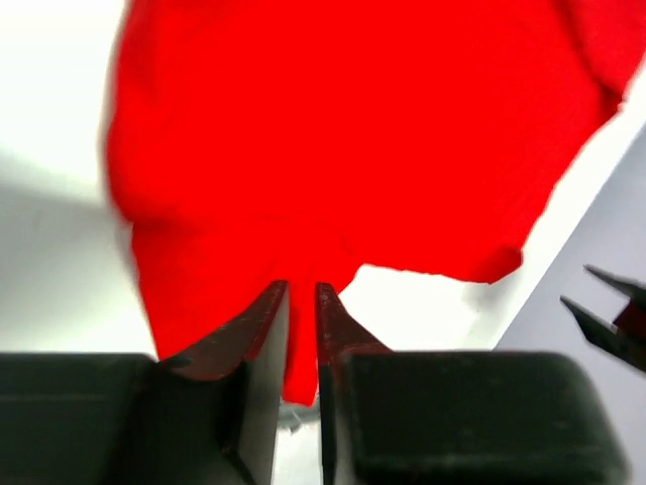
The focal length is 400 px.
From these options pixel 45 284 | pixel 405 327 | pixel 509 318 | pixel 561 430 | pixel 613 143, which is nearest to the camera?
pixel 561 430

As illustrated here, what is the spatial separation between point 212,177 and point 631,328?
51.8 cm

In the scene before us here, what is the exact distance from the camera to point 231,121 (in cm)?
20.0

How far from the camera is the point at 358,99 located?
0.766 ft

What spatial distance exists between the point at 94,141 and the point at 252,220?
100mm

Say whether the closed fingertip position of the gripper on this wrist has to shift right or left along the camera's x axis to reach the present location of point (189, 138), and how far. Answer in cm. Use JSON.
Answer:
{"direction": "left", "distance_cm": 5.7}

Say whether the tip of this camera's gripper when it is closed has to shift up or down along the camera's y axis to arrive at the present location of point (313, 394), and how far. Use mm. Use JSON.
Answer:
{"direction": "down", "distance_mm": 114}

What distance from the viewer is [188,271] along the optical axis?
241 mm

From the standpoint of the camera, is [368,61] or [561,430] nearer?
[561,430]

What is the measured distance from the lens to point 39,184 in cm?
17.3

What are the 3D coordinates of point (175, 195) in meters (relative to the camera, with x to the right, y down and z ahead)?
(-0.074, -0.027, 0.208)

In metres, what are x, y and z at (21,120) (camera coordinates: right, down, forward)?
(-0.118, -0.051, 0.158)

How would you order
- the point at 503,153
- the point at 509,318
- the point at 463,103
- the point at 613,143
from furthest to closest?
the point at 509,318
the point at 613,143
the point at 503,153
the point at 463,103

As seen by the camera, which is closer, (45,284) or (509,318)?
(45,284)

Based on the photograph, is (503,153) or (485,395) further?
(503,153)

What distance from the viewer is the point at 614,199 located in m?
0.763

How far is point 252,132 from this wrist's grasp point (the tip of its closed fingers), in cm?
10.0

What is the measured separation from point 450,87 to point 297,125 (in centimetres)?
15.0

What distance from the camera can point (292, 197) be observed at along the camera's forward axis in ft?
0.826

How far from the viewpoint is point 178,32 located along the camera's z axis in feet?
0.520

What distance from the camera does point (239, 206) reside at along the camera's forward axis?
0.770 ft

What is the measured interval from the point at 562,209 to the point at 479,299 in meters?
0.211

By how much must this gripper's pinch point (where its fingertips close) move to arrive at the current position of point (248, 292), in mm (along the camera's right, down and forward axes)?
(-42, 16, 132)

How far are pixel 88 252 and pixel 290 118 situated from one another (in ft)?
0.409

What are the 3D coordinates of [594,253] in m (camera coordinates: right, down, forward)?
(0.547, 0.013, 0.770)

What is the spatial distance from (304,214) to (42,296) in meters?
0.158

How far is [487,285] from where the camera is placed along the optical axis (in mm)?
586
